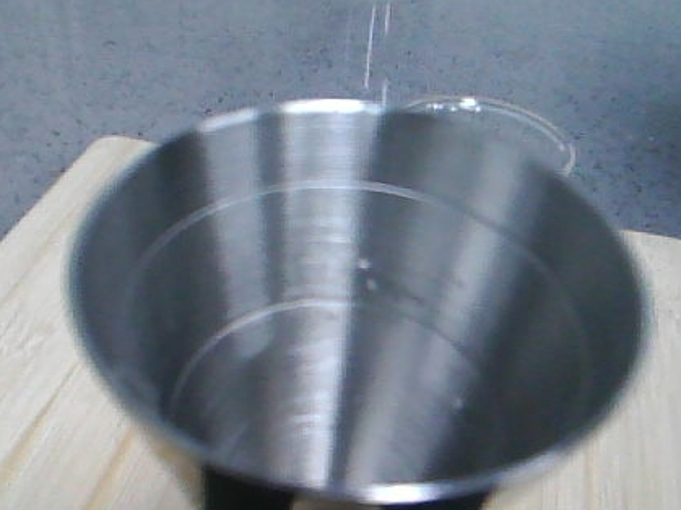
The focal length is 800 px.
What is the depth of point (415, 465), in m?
0.09
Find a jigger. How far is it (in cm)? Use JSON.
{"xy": [361, 317], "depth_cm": 9.4}
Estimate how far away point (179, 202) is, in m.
0.08
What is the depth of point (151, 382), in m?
0.08
